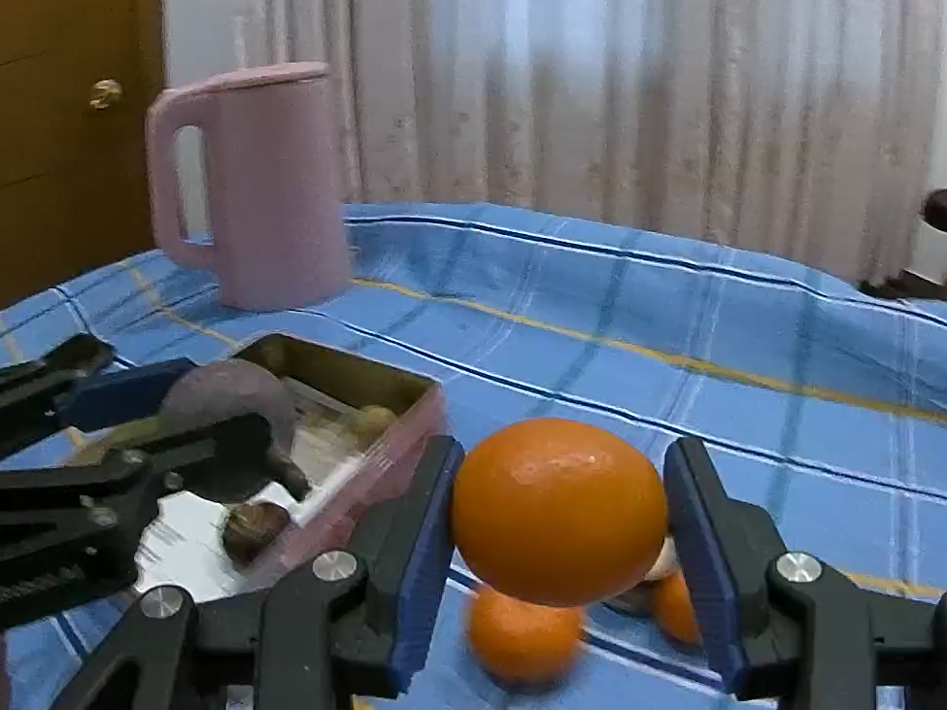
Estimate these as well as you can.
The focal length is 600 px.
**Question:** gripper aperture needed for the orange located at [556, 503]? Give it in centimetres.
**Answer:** It's about 3.8 cm across.

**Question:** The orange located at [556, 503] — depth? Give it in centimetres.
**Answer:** It's roughly 9.3 cm from the lens.

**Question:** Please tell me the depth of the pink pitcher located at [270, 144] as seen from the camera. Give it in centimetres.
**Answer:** Roughly 45.1 cm.

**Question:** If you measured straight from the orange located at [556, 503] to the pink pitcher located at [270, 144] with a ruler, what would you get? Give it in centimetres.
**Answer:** ~46.4 cm

